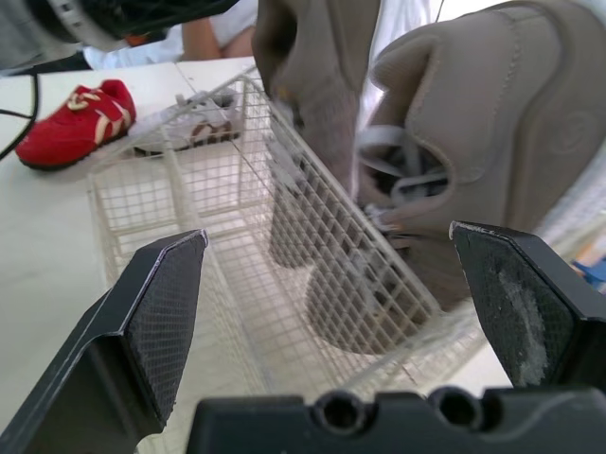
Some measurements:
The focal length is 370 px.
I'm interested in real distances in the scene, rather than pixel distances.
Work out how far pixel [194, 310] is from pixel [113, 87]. 51.9cm
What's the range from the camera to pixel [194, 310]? 9.2cm
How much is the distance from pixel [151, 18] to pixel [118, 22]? 1.8cm
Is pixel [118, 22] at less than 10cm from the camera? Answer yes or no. no
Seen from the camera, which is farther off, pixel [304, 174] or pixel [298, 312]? pixel [298, 312]
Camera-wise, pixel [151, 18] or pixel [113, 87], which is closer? pixel [151, 18]
